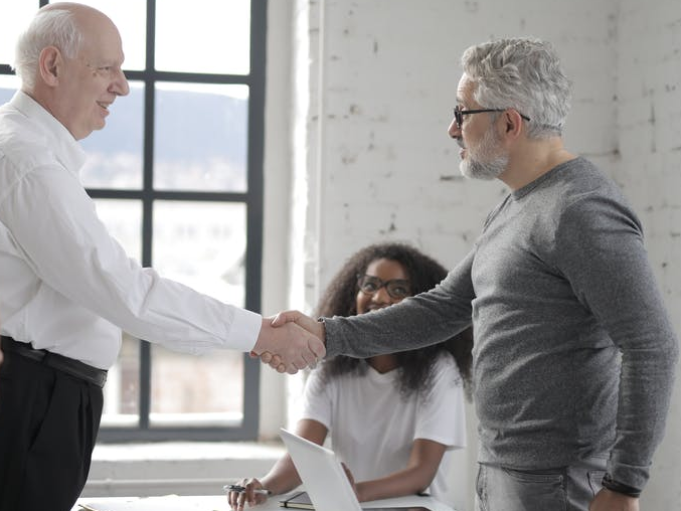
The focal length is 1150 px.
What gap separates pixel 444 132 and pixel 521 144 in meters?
1.35

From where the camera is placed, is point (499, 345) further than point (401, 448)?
No

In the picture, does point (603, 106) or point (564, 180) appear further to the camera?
point (603, 106)

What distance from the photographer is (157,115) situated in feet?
12.7

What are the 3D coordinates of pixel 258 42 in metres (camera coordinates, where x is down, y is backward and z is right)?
(-0.72, -3.94, -0.28)

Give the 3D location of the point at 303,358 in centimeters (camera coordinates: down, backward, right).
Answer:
(25, -275, -9)

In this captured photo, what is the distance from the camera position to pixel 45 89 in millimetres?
2592

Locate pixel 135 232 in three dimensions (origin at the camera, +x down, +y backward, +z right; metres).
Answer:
(-0.08, -3.86, -0.69)

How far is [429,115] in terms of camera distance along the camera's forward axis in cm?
368

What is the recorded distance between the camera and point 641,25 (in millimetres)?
3647

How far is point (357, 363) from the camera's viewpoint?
9.84 ft

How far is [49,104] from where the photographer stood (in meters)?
2.60

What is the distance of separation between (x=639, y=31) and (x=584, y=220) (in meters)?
1.72

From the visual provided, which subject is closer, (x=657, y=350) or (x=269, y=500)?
(x=657, y=350)

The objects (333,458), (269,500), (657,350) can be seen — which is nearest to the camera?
(333,458)

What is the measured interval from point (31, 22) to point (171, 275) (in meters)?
1.40

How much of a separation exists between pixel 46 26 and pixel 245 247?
1.48 m

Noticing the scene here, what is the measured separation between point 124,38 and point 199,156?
1.51ft

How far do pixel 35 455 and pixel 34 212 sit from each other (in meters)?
0.49

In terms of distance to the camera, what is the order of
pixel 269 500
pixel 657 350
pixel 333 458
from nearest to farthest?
1. pixel 333 458
2. pixel 657 350
3. pixel 269 500

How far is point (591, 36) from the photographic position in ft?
12.4

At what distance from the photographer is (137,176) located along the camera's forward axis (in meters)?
3.87

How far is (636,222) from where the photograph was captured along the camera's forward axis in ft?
7.16
